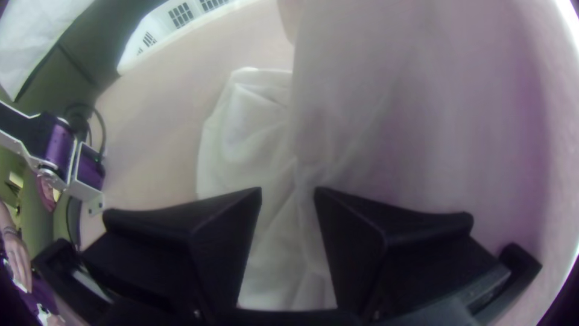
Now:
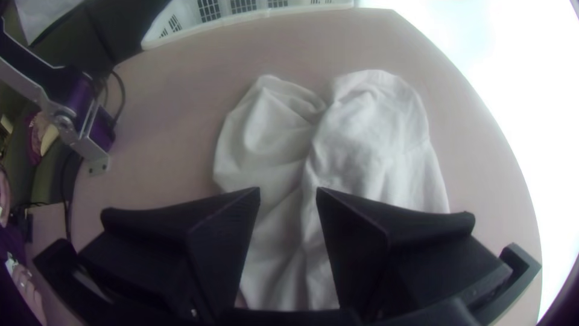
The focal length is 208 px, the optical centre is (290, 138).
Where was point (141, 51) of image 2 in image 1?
[118, 77]
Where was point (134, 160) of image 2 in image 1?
[124, 192]
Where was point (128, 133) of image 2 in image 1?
[115, 165]
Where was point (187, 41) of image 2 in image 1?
[158, 55]
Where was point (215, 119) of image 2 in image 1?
[192, 132]
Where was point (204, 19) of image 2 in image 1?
[178, 27]
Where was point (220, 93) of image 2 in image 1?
[194, 101]
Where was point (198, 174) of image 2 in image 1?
[184, 197]
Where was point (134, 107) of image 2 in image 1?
[117, 137]
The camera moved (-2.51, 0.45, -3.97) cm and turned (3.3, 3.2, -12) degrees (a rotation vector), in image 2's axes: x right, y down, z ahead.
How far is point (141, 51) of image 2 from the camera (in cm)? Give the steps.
In image 1: (118, 77)
Lens distortion: too large to triangulate
Depth ≈ 38.3 cm
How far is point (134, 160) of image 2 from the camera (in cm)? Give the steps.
In image 1: (124, 192)
Lens distortion: too large to triangulate
Depth ≈ 22.3 cm
